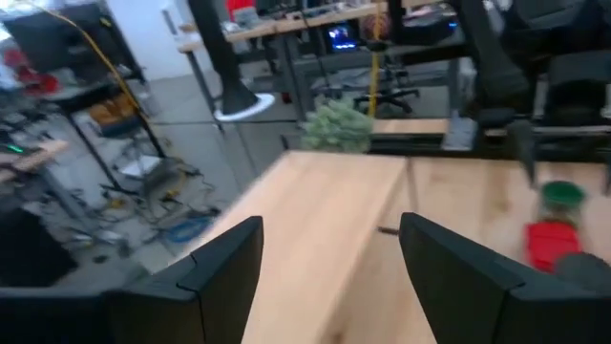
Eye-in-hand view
Comparing the fuzzy green plant ball at (x=336, y=126) and the point at (x=69, y=50), the smaller distance from the camera belongs to the fuzzy green plant ball at (x=336, y=126).
Out of the point at (x=250, y=281) and the point at (x=558, y=103), the one further from the camera is the point at (x=558, y=103).
The point at (x=86, y=186) has a depth from the camera of 3.03 meters.
Looking through the camera, the point at (x=395, y=105) is about 2.66 meters away.
